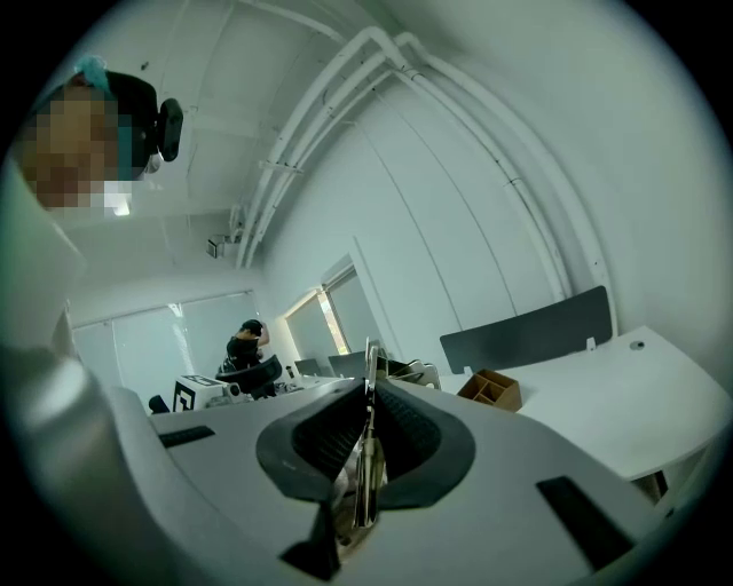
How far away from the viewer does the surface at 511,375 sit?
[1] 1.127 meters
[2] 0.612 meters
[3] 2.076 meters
[2] 0.612 meters
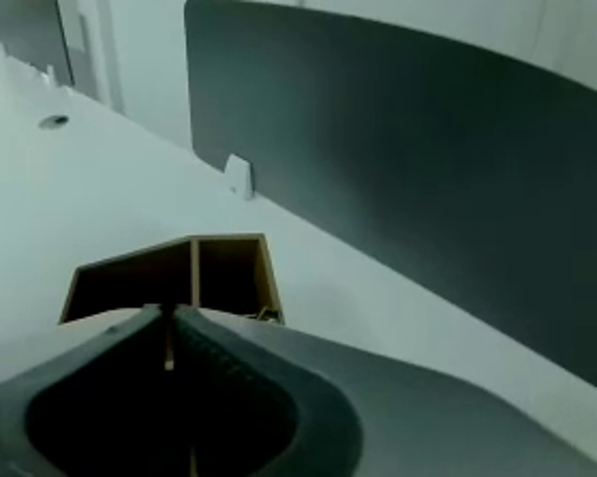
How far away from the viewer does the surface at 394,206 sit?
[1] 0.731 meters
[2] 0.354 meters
[2] 0.354 meters
